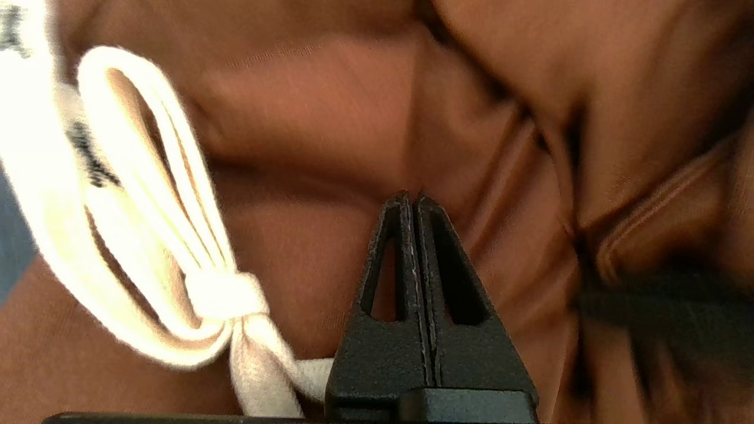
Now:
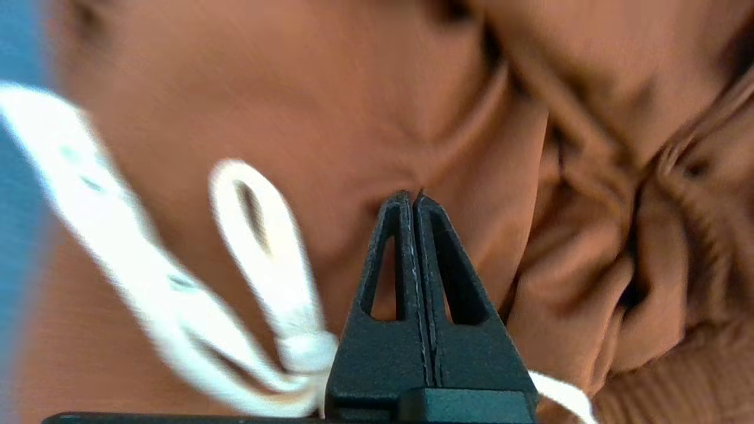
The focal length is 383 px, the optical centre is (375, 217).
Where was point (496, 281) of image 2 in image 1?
[554, 364]
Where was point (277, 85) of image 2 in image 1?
[323, 152]
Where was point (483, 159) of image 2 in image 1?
[545, 229]
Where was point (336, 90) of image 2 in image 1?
[387, 154]
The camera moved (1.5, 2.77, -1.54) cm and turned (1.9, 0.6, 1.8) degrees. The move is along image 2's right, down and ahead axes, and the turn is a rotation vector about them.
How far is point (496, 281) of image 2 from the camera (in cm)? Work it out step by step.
Same point in image 1: (554, 364)
Lens distortion: small
Without the rotation = (554, 364) rotated by (-1.9, -0.6, -1.8) degrees = (556, 372)
Shift in y = 372 - 281 = 91 px
Pixels from centre = 372 - 217 = 155 px
Depth = (focal length * move down - pixels from centre * move ahead) / shift = (383 * 2.77 - 155 * (-1.54)) / 91 = (1060.91 - (-238.7)) / 91 = 1299.61 / 91 = 14.3 cm
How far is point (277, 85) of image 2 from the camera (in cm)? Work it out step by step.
Same point in image 1: (323, 152)
Lens distortion: small
Without the rotation = (323, 152) rotated by (-1.9, -0.6, -1.8) degrees = (317, 167)
Shift in y = 167 - 85 = 82 px
Pixels from centre = 167 - 217 = -50 px
Depth = (focal length * move down - pixels from centre * move ahead) / shift = (383 * 2.77 - (-50) * (-1.54)) / 82 = (1060.91 - 77) / 82 = 983.91 / 82 = 12.0 cm
